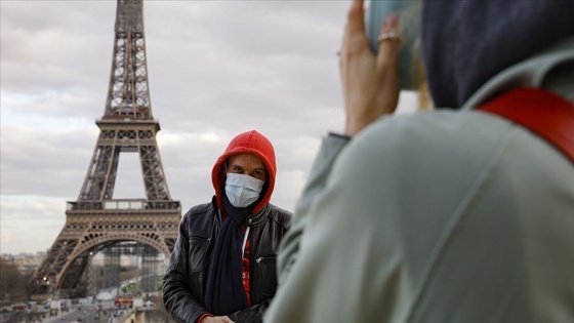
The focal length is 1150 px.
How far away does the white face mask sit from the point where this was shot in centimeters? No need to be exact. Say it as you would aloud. Four hundred thirty-nine centimetres
